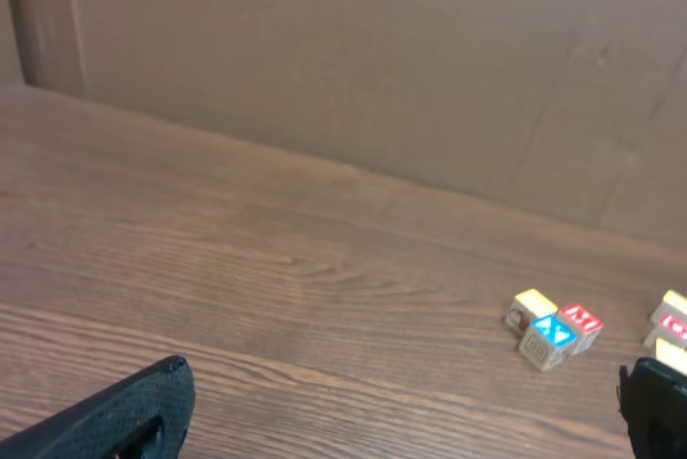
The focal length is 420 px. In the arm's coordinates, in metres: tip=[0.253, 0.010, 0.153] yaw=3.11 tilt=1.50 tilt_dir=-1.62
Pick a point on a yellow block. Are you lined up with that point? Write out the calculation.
Yellow block: at (682, 358)
Spot straight below the gripper: below the image
Gap right in the image: about 0.280 m
Gap up in the image: about 0.187 m
Image right, in the arm's axes = (cos(yaw), sin(yaw)) = (cos(3.11), sin(3.11)) = (-1.000, 0.032)
Image up, in the arm's axes = (-sin(yaw), cos(yaw)) = (-0.032, -1.000)
Move = gap right * image right + gap up * image up = 0.280 * (-1.000, 0.032) + 0.187 * (-0.032, -1.000) = (-0.286, -0.178) m
Goal = tip + move = (0.253, 0.010) + (-0.286, -0.178) = (-0.033, -0.168) m
Length of the move = sqrt((-0.286)^2 + (-0.178)^2) = 0.337 m
Lined up (within 0.02 m)? 0.337 >= 0.02, so no
